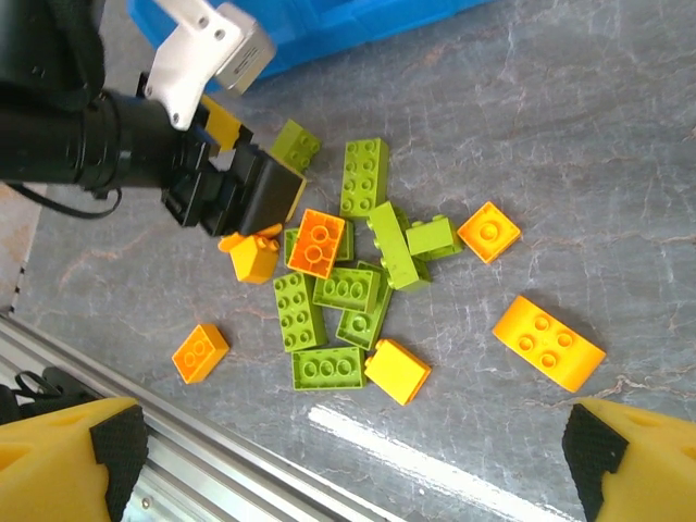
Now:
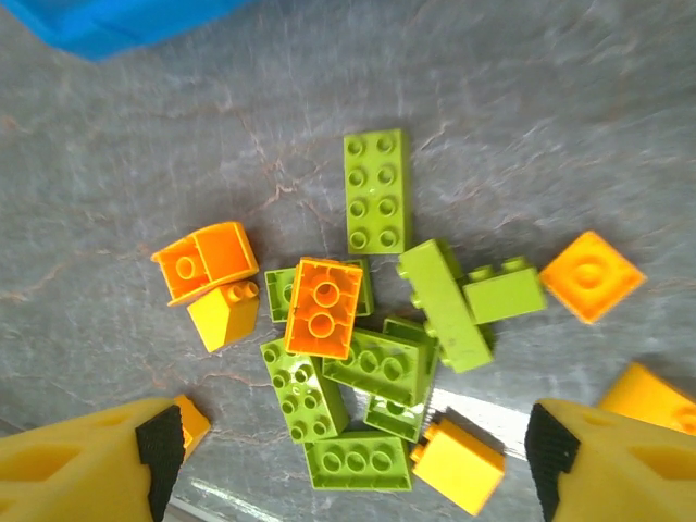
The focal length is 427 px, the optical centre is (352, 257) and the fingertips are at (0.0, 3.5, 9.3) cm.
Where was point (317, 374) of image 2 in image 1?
[308, 300]
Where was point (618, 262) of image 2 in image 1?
[505, 222]
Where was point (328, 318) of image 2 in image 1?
[318, 249]
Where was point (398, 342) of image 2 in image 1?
[362, 272]
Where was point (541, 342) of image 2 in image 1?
[460, 282]
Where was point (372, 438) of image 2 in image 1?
[340, 348]
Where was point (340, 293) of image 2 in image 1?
[328, 234]
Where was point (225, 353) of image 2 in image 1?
[249, 295]
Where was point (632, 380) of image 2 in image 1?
[514, 304]
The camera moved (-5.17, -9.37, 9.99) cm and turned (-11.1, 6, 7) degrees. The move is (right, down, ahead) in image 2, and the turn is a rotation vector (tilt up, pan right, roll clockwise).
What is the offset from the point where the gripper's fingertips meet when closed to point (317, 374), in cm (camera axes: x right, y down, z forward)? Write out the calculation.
Same point in image 1: (308, 300)
Lens distortion: small
With the camera's turn undone = (308, 300) rotated by (11.1, -6, -7) degrees = (263, 225)
Parallax in y = 225 - 374 = -149 px
Pixels from centre = 225 - 257 = -32 px
Depth = (focal length * move down - pixels from centre * move ahead) / parallax = (427 * (-9.37) - (-32) * 9.99) / (-149) = (-4000.99 - (-319.68)) / (-149) = -3681.31 / (-149) = 24.7 cm
Right of the camera = (x - centre x) * depth / focal length = (317 - 352) * 24.7 / 427 = -2.0 cm
Down from the camera = (y - centre y) * depth / focal length = (374 - 257) * 24.7 / 427 = 6.8 cm
Offset = (right, down, depth) - fingertips = (-2.0, 6.8, 24.7) - (0.0, 3.5, 9.3) = (-2.0, 3.3, 15.4) cm
Between the fingers? no
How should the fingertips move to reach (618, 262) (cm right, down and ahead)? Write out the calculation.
Same point in image 1: (505, 222)
Lens distortion: small
With the camera's turn undone = (505, 222) rotated by (11.1, -6, -7) degrees = (451, 123)
Parallax in x = 451 - 618 = -167 px
Pixels from centre = 451 - 352 = 99 px
Depth = (focal length * move right - pixels from centre * move ahead) / parallax = (427 * (-5.17) - 99 * 9.99) / (-167) = (-2207.59 - 989.01) / (-167) = -3196.6 / (-167) = 19.1 cm
Right of the camera = (x - centre x) * depth / focal length = (618 - 352) * 19.1 / 427 = 11.9 cm
Down from the camera = (y - centre y) * depth / focal length = (262 - 257) * 19.1 / 427 = 0.2 cm
Offset = (right, down, depth) - fingertips = (11.9, 0.2, 19.1) - (0.0, 3.5, 9.3) = (11.9, -3.3, 9.8) cm
Between the fingers? no
